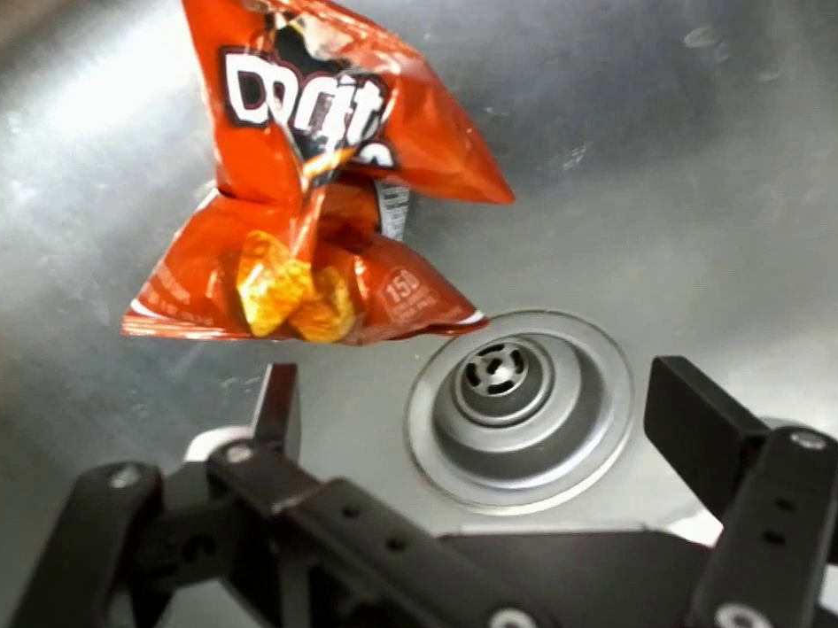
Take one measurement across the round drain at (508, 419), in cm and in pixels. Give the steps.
True size: about 10.9 cm
Edge pixels: (420, 467), (623, 359)
Apparent size = sqrt((623 - 420)^2 + (467 - 359)^2) = 230 px
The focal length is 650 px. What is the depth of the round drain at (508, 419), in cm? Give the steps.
Distance from the camera = focal length * true size / apparent size = 650 * 10.9 / 230 = 30.8 cm
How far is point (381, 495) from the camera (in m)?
0.320
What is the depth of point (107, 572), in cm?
8.6
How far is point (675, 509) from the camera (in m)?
0.332
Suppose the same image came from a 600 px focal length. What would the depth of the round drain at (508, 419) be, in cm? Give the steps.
Distance from the camera = focal length * true size / apparent size = 600 * 10.9 / 230 = 28.4 cm
